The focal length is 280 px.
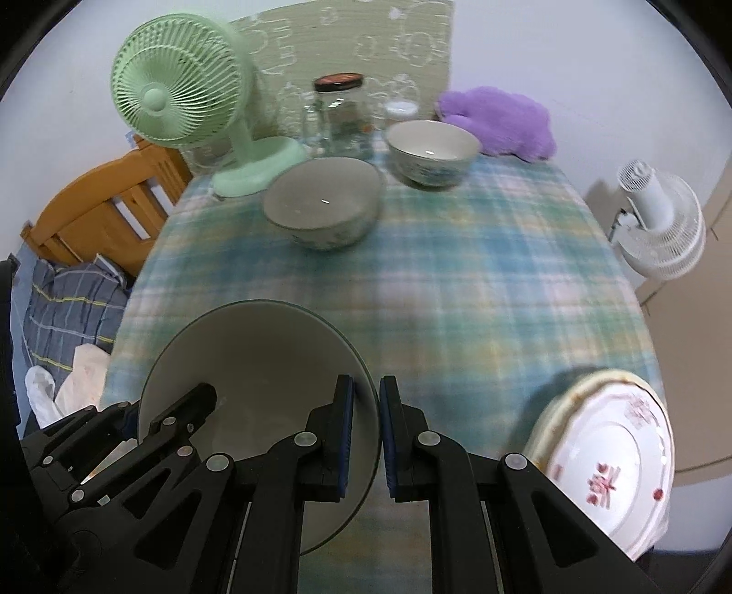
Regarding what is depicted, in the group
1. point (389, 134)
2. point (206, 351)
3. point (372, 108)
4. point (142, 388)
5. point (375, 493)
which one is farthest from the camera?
point (372, 108)

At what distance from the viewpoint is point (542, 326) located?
0.244 meters

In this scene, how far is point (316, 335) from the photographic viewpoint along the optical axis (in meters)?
0.132

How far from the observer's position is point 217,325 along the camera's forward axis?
13.9 centimetres

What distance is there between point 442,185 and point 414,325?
7.94 inches

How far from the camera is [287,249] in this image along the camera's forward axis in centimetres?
31.3

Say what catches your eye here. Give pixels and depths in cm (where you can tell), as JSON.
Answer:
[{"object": "checked tablecloth", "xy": [457, 283], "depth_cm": 27.5}, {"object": "flowered plate", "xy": [608, 462]}, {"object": "green fan", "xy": [183, 91]}, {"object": "glass jar", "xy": [341, 110]}, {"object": "purple cushion", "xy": [499, 120], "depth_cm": 34.3}, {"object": "white fan", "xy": [659, 219]}]

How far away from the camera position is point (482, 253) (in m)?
0.292

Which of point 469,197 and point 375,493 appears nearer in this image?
point 375,493

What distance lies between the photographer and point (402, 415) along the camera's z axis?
0.294ft

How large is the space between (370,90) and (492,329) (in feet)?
1.463

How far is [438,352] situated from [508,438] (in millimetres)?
100

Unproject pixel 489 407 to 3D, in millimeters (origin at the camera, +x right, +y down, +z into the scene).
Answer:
(107, 81, 213)

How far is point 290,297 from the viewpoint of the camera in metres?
0.280

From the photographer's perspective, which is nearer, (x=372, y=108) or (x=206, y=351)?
(x=206, y=351)

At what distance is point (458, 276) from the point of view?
279 mm

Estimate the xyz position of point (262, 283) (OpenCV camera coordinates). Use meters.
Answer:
(-0.110, -0.032, 0.292)

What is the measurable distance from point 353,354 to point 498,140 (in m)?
0.453
